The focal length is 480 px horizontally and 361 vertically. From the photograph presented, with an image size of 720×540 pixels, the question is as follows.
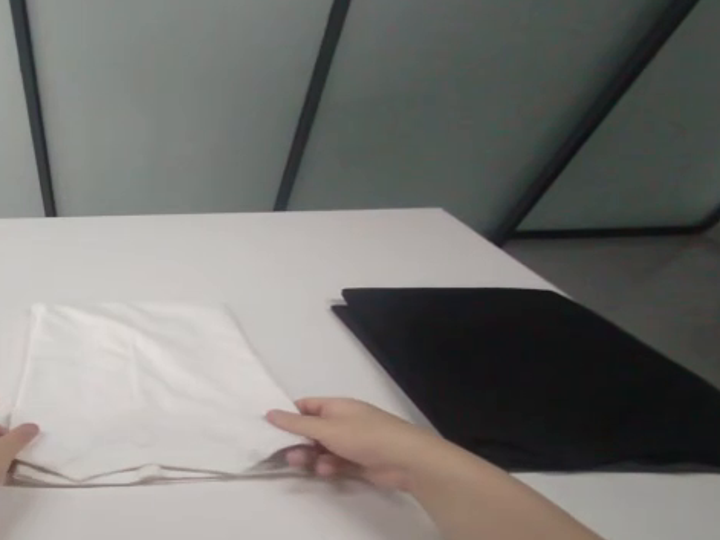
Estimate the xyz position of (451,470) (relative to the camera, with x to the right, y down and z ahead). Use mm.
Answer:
(67, 190, 396)

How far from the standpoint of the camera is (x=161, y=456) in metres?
0.394

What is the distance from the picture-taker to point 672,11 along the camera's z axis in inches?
90.01

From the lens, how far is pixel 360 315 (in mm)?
741

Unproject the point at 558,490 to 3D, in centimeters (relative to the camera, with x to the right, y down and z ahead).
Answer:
(16.9, 26.6, 53.7)

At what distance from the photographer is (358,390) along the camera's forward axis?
579mm

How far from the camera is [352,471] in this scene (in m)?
0.456

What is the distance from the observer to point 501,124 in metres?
2.472

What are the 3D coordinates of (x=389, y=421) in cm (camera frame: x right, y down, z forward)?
(2.9, 16.0, 43.3)

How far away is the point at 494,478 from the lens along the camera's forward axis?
15.74 inches

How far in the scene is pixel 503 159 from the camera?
2.642 m

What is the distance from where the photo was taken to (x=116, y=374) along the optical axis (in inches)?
18.95
